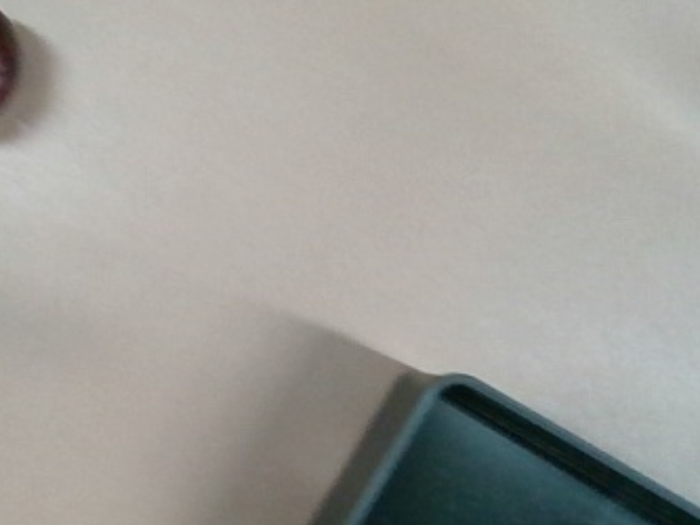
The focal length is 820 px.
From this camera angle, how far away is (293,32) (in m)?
0.413

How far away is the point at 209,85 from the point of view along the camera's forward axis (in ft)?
1.342

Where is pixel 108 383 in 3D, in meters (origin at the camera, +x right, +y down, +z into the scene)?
(-0.124, 0.062, 0.403)

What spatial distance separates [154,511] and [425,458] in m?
0.142

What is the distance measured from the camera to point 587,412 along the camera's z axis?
0.427 meters

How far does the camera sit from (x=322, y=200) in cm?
41.4

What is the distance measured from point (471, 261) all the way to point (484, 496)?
12.0 centimetres

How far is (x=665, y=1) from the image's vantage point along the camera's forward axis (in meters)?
0.430

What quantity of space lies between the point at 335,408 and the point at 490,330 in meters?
0.088

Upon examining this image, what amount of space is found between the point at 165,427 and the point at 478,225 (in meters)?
0.189

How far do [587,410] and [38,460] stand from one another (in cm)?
28.2

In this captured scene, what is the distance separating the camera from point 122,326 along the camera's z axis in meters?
0.404

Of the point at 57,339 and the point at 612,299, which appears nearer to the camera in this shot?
the point at 57,339

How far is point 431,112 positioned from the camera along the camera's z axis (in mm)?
420

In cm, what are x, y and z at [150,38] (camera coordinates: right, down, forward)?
(-10.1, -11.2, 40.6)

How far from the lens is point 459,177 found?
1.380 feet

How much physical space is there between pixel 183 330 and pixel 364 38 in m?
0.172

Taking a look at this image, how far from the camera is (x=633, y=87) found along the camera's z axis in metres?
0.429

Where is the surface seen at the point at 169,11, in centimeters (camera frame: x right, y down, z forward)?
(-9.1, -12.6, 40.7)
